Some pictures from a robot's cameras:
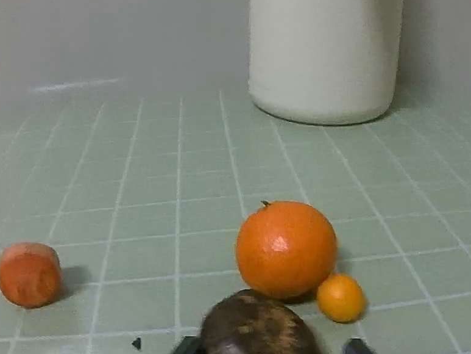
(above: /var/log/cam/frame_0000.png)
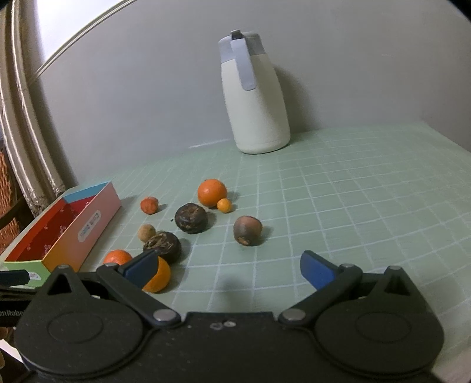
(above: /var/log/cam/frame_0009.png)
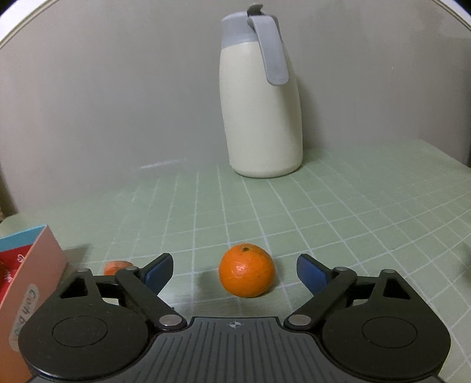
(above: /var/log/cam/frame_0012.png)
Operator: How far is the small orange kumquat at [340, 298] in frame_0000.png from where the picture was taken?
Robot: Looks like 17.9 centimetres.
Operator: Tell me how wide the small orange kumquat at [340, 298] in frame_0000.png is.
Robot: I'd put it at 1.8 centimetres.
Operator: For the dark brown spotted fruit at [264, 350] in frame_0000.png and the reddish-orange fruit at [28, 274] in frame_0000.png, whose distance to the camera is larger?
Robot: My answer is the reddish-orange fruit.
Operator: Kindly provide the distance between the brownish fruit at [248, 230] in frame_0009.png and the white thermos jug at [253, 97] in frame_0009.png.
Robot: Roughly 29.6 centimetres.
